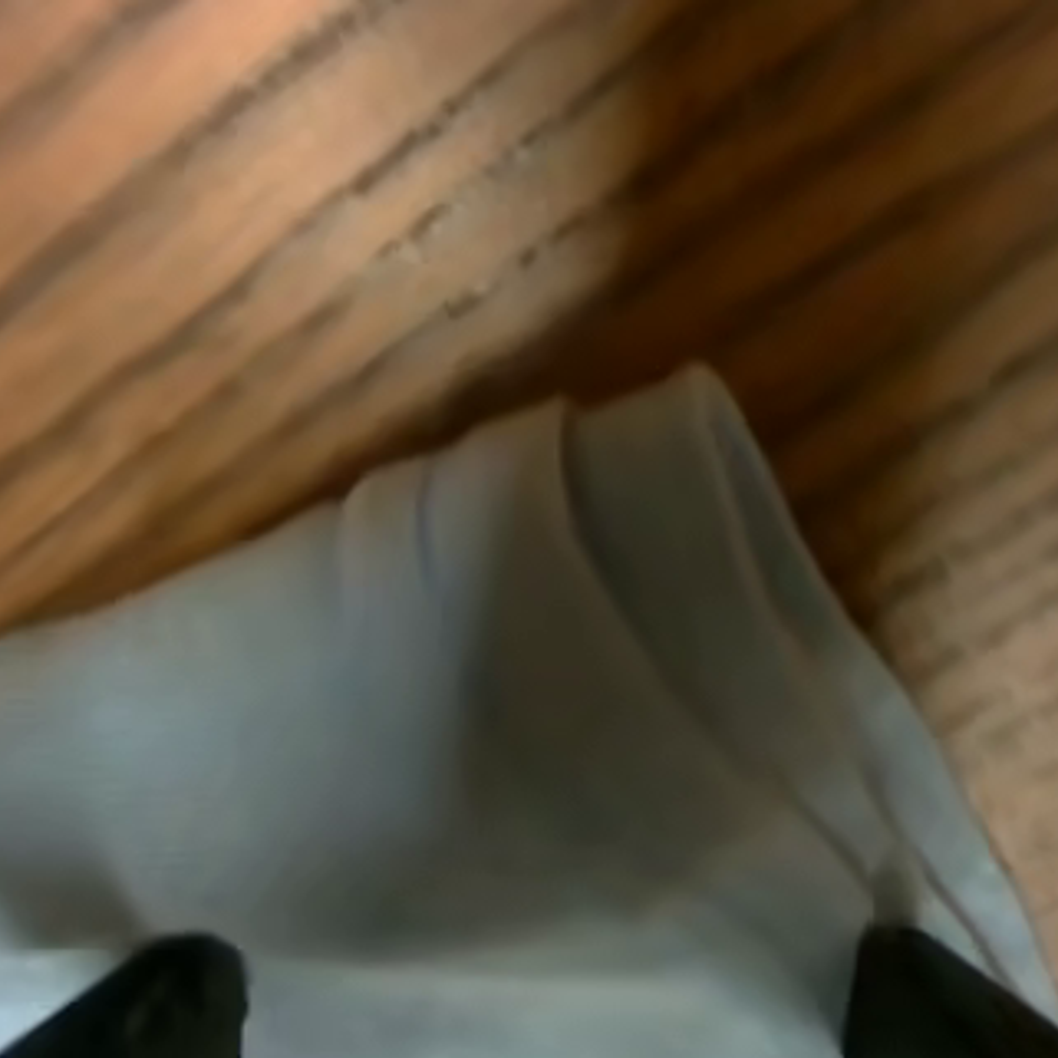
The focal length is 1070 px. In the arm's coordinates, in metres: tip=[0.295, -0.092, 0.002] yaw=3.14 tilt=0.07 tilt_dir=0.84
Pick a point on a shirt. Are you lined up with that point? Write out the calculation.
Shirt: at (489, 726)
Where the gripper would land: (543, 959)
Error right in the image ≈ -0.004 m
Error up in the image ≈ 0.024 m
Image right, in the arm's axes = (cos(yaw), sin(yaw)) = (cos(3.14), sin(3.14)) = (-1.000, 0.002)
Image up, in the arm's axes = (-sin(yaw), cos(yaw)) = (-0.002, -1.000)
Move = error right × image right + error up × image up = -0.004 × (-1.000, 0.002) + 0.024 × (-0.002, -1.000) = (0.004, -0.024) m
Target = tip + move = (0.295, -0.092) + (0.004, -0.024) = (0.299, -0.116) m
Distance to move = √(0.004² + (-0.024)²) = 0.024 m
Lined up (within 0.02 m)? 0.024 ≥ 0.02, so no
